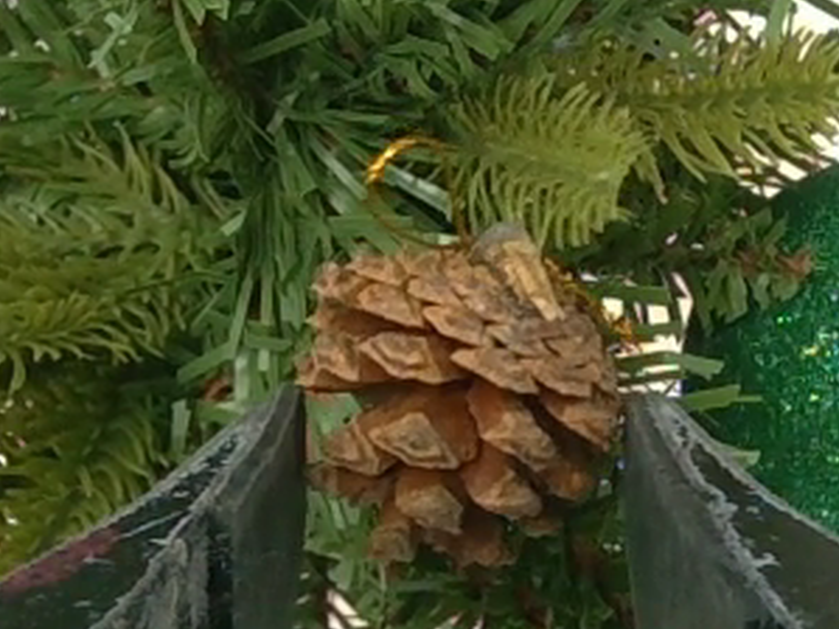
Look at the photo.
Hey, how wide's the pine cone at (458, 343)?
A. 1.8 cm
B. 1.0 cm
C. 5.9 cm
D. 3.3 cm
D.

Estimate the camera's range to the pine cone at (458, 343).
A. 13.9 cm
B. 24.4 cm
A.

